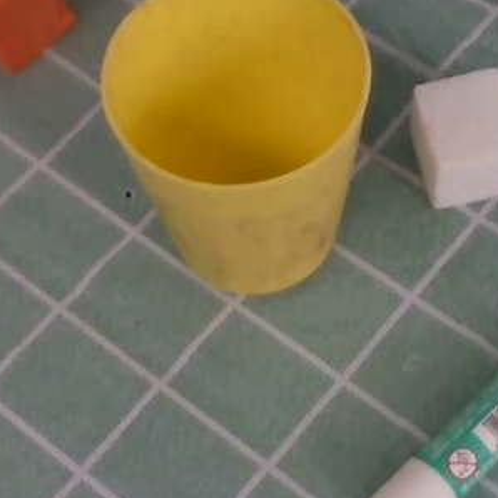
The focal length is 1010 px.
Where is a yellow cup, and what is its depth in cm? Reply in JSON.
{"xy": [238, 121], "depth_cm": 39.2}
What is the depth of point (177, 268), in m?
0.410
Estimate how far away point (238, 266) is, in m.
0.365
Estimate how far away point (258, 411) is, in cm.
38.5
